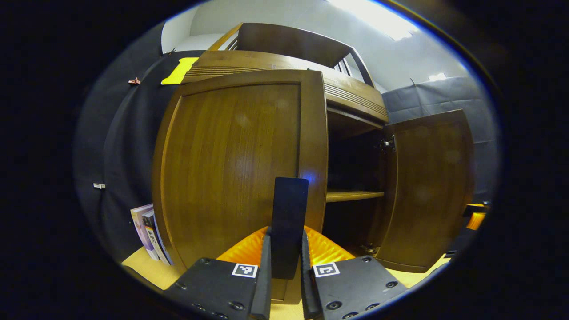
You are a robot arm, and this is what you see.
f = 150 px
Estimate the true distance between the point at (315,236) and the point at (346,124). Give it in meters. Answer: 0.364 m or so.
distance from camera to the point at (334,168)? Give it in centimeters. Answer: It's 60.1 cm away.
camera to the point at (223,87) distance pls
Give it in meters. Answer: About 0.181 m.
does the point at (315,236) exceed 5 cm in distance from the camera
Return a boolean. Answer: true
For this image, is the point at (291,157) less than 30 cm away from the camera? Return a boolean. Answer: true
